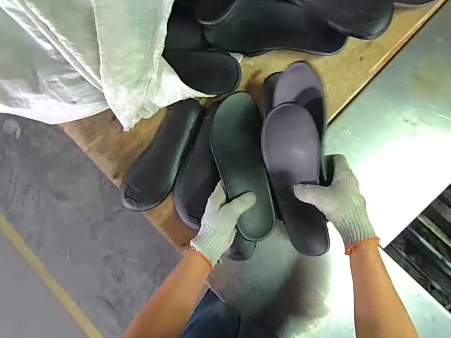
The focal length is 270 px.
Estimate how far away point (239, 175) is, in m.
0.466
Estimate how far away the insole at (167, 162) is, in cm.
56.9
